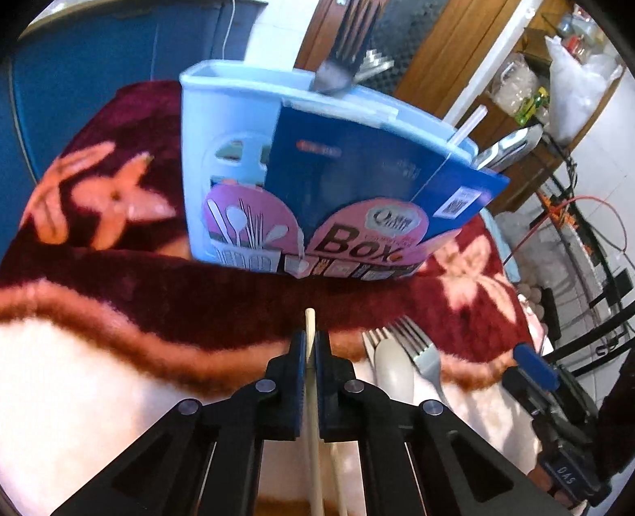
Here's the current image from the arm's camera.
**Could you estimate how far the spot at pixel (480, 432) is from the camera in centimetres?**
approximately 13.8 centimetres

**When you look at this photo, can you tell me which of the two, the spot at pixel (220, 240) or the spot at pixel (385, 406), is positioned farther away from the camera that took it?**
the spot at pixel (220, 240)

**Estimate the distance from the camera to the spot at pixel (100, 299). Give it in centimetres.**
approximately 10.7 centimetres

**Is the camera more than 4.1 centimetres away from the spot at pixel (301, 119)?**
yep

